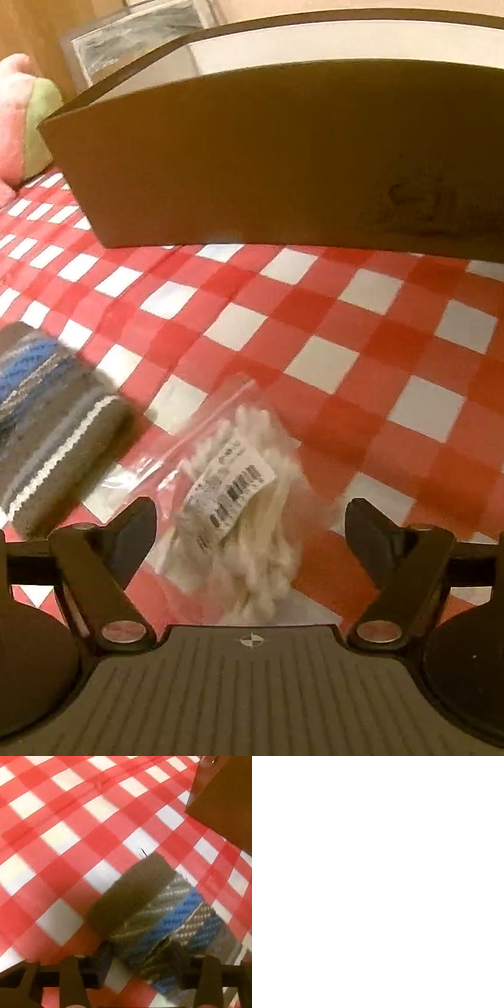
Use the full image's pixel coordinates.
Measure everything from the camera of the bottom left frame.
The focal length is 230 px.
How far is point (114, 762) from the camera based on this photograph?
255mm

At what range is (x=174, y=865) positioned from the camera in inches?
8.62

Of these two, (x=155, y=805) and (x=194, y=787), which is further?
(x=194, y=787)

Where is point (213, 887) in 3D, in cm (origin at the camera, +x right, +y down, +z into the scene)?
(9.1, 0.5, 22.4)

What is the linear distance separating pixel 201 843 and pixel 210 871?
0.114ft

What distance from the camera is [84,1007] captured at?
0.203 ft

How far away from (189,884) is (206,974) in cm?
10.2

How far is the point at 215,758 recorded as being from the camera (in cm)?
22.5

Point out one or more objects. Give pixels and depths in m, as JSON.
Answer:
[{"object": "striped knitted roll", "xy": [148, 908], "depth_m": 0.163}]

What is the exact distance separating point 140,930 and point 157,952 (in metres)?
0.020

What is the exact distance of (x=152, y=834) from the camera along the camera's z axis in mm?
226

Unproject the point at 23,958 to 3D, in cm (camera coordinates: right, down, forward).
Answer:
(-7.4, 5.3, 14.4)

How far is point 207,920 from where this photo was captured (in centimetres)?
16.7

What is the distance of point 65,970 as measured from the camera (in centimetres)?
8.9

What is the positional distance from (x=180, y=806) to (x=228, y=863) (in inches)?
3.52

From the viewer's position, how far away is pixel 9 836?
6.99 inches

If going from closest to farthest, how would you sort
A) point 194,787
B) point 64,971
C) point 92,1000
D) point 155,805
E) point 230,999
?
point 64,971, point 92,1000, point 230,999, point 155,805, point 194,787

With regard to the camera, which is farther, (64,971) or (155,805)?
(155,805)
